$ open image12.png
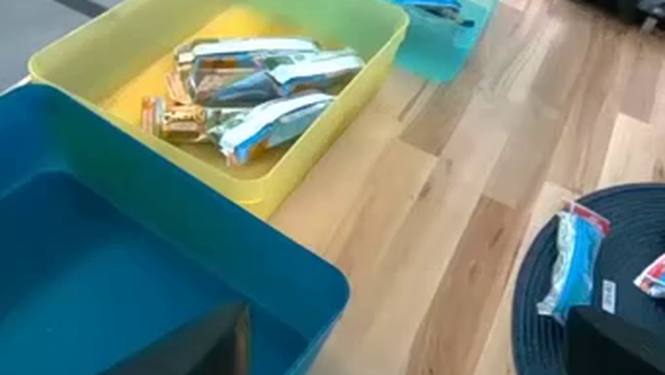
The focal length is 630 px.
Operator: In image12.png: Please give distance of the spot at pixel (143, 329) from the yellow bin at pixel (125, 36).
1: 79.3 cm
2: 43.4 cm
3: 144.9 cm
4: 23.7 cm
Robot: 4
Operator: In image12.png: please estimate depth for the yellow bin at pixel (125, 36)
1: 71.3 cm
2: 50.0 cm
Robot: 2
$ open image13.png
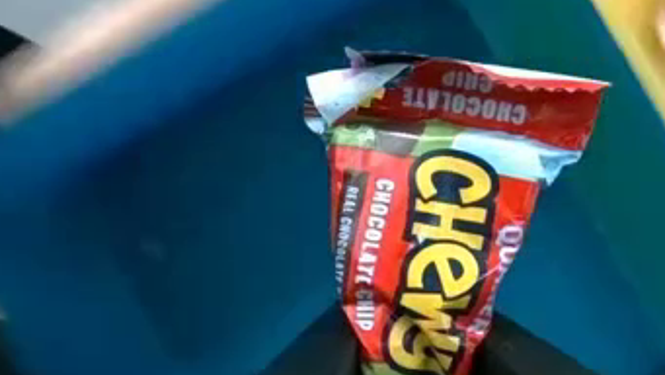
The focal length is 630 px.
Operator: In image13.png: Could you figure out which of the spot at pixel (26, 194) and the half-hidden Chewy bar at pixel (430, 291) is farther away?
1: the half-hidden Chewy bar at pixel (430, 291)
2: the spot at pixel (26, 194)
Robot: 2
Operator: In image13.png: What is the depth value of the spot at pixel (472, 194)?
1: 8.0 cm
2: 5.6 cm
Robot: 1
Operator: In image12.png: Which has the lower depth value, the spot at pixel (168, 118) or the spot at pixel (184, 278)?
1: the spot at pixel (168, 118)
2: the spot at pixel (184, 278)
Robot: 2
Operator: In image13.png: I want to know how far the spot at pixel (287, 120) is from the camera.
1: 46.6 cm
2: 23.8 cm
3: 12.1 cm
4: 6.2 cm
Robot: 2
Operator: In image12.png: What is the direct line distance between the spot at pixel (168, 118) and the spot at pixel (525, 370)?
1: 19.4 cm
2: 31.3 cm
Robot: 2
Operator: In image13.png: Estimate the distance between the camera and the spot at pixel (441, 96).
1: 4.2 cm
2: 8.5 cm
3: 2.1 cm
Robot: 2
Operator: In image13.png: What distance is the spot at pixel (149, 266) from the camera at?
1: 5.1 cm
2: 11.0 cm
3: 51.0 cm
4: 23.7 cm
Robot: 4
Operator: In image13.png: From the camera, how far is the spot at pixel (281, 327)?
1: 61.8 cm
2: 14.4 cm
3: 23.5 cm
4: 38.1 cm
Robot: 3
